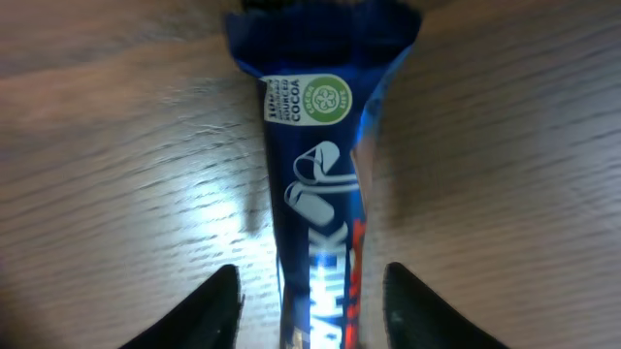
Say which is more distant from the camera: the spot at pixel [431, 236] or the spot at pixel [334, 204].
spot at pixel [431, 236]
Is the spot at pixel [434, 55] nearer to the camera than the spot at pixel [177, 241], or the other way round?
spot at pixel [434, 55]
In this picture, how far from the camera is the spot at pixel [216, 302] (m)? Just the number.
0.077
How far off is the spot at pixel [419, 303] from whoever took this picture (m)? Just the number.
0.071
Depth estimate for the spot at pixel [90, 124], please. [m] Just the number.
0.091
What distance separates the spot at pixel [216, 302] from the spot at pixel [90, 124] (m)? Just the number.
0.063
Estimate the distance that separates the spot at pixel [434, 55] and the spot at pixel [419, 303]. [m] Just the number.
0.062
